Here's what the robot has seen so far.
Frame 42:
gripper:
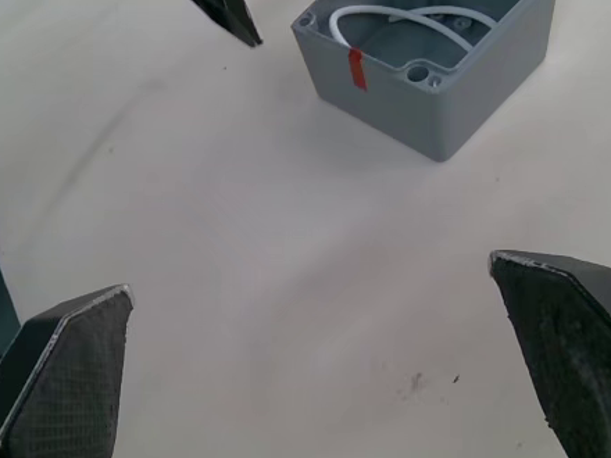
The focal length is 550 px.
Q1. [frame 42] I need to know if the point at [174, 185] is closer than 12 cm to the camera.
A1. No.

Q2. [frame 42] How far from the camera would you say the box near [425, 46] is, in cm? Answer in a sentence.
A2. The box near [425, 46] sits about 24.5 cm away.

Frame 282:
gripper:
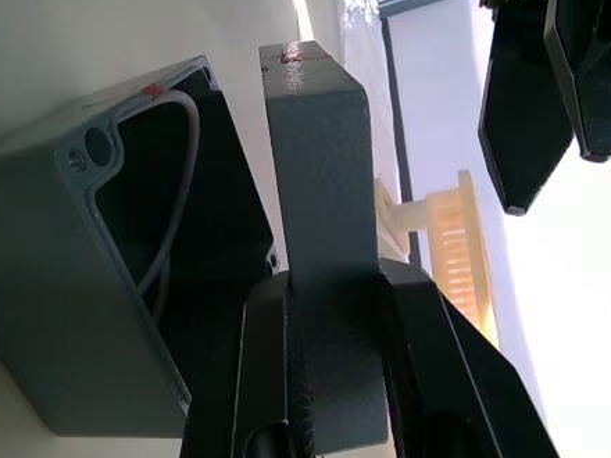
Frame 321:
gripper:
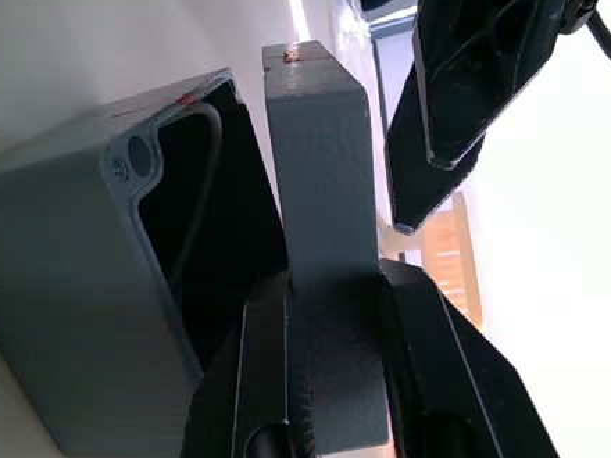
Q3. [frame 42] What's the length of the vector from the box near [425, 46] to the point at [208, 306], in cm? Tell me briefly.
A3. Estimated: 14.7 cm.

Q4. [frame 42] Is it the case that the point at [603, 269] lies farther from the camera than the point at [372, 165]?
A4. No.

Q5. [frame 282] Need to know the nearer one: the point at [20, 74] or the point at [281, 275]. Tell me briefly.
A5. The point at [281, 275], I think.

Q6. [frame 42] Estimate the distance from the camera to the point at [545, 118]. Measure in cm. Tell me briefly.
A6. 21.9 cm, roughly.

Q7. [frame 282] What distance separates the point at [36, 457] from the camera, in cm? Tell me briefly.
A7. Estimated at 11.9 cm.

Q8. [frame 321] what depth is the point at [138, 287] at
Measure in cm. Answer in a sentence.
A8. It's roughly 9.4 cm from the lens.

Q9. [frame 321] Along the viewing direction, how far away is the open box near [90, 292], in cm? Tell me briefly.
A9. 9.7 cm or so.

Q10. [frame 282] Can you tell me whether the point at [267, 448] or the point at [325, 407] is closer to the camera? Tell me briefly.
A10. The point at [267, 448], I think.

